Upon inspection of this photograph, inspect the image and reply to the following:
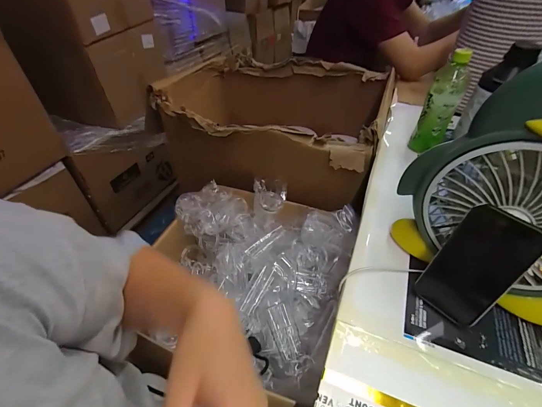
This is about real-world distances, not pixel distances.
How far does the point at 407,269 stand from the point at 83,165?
1.17 metres

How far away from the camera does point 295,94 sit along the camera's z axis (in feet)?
3.48

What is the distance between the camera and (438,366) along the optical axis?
1.101ft

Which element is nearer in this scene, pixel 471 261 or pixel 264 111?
pixel 471 261

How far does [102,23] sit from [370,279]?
1.15 m

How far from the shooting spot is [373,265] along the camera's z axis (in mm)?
431

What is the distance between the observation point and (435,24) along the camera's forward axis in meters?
1.05

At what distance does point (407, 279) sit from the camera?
0.42 m

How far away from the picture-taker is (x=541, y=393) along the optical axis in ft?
1.04

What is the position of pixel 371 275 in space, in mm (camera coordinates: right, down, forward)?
(147, 106, 419)

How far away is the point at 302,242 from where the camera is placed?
0.65m

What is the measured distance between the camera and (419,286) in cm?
40.0

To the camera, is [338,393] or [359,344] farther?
[359,344]

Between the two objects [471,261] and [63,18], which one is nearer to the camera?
[471,261]

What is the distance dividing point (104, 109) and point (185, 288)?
3.769ft

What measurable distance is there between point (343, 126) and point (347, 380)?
0.92 m

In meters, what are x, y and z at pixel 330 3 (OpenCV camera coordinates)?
(0.177, -0.593, 0.867)

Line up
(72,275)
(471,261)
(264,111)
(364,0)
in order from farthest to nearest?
(264,111) > (364,0) > (471,261) > (72,275)

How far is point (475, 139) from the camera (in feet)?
1.09

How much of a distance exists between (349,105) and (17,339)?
1.03m

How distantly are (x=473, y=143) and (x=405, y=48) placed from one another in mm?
677

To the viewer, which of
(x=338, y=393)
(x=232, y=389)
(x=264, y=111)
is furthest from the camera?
(x=264, y=111)

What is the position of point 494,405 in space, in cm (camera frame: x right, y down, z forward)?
(23.9, 21.7, 30.7)
